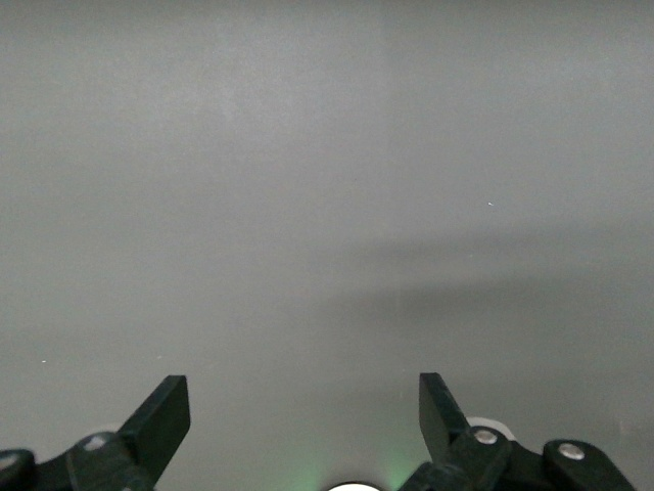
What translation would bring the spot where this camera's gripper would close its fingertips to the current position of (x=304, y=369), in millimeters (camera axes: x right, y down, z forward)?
(-31, 127, 461)

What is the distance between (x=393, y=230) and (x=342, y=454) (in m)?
0.39

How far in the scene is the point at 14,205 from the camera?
1.854 ft

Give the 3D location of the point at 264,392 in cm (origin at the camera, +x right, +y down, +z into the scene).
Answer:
(-10.6, 22.9, 63.7)

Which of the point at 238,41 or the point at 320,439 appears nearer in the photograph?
the point at 238,41

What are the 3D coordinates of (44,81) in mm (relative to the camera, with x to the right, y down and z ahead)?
(-380, -224, 523)

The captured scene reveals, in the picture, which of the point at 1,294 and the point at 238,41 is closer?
the point at 238,41

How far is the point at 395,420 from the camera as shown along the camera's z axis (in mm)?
647

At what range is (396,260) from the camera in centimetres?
57.9

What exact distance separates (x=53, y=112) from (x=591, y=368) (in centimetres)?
87.6

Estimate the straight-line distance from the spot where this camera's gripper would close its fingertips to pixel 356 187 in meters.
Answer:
0.42

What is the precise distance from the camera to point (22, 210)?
0.57 metres

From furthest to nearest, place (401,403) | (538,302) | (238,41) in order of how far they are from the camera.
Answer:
(401,403) > (538,302) > (238,41)

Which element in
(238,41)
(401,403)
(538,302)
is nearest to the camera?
(238,41)

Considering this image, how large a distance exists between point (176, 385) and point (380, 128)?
463 mm

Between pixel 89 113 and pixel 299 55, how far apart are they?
0.30m

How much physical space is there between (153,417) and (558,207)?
1.925 ft

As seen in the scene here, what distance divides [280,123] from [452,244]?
0.29 m

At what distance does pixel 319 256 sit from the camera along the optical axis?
22.79 inches

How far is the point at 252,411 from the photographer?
646 millimetres

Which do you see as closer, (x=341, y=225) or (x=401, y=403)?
(x=341, y=225)

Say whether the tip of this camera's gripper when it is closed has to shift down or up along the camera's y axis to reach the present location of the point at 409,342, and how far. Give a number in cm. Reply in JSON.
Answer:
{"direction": "down", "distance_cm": 8.0}

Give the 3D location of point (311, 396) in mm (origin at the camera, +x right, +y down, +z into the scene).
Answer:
(-31, 236, 637)

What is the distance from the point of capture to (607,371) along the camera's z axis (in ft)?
2.04

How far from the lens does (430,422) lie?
0.440 ft

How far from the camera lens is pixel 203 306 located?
1.973 feet

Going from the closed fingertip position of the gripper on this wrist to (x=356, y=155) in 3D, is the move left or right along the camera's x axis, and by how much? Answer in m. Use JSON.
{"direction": "right", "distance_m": 0.046}
